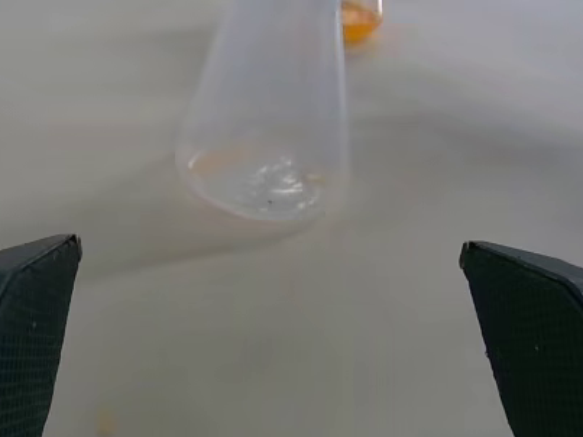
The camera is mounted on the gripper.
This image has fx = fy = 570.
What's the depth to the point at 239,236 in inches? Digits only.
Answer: 10.0
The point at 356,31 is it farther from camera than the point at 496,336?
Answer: Yes
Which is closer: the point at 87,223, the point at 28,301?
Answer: point at 28,301
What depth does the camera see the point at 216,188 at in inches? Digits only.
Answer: 10.6
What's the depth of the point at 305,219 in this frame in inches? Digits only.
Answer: 10.7
